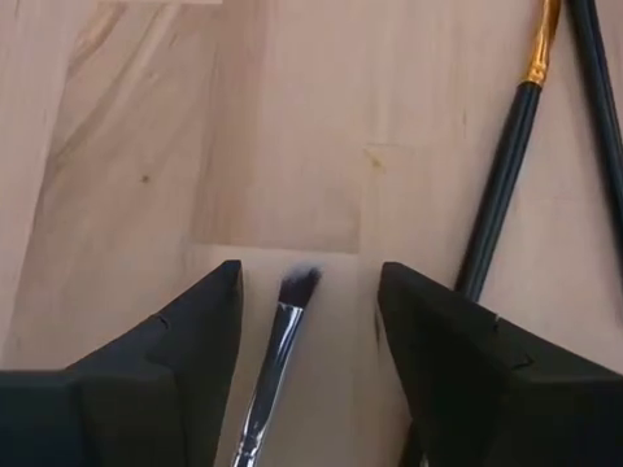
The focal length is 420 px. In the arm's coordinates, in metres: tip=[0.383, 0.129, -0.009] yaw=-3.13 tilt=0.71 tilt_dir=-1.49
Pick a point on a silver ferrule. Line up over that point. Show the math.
Silver ferrule: at (273, 357)
Going straight down, the gripper lands at: (320, 307)
Error right in the picture ≈ -0.011 m
Error up in the picture ≈ -0.013 m
Picture right, in the arm's axes = (cos(yaw), sin(yaw)) = (cos(-3.13), sin(-3.13)) = (-1.000, -0.012)
Picture up, in the arm's axes = (-sin(yaw), cos(yaw)) = (0.012, -1.000)
Move = error right · picture right + error up · picture up = -0.011 · (-1.000, -0.012) + (-0.013) · (0.012, -1.000) = (0.011, 0.013) m
Target = tip + move = (0.383, 0.129) + (0.011, 0.013) = (0.394, 0.142) m
Distance to move = √(0.011² + 0.013²) = 0.017 m
Already lined up (within 0.02 m)? 0.017 < 0.02, so yes
